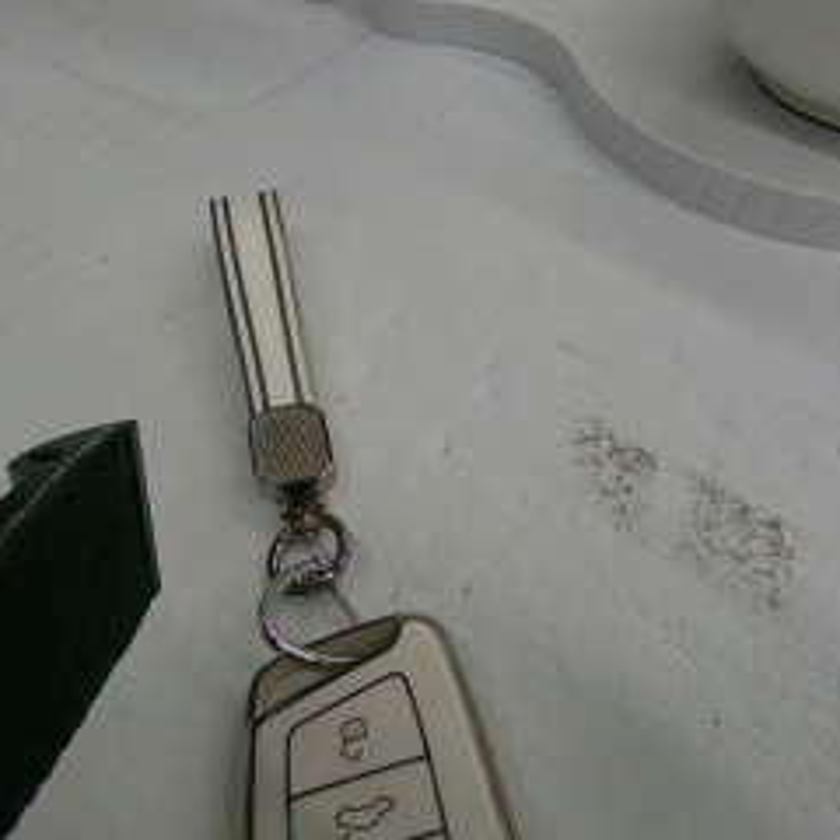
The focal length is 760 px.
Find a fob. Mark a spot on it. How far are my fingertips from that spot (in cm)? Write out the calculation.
Where the fingertips would meet: pixel (489, 463), depth ≈ 11.2 cm
Fob: pixel (372, 764), depth ≈ 10.9 cm
Forward = object depth - fingertip depth = 10.9 - 11.2 = -0.3 cm
Right of the fingertips ≈ -1.7 cm
Down from the fingertips ≈ 4.3 cm
Straight-line distance = √(forward² + right² + down²) = √((-0.3)² + (-1.7)² + 4.3²) = 4.6 cm
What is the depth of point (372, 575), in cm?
14.5
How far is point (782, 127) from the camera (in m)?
0.23
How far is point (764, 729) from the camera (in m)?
0.13
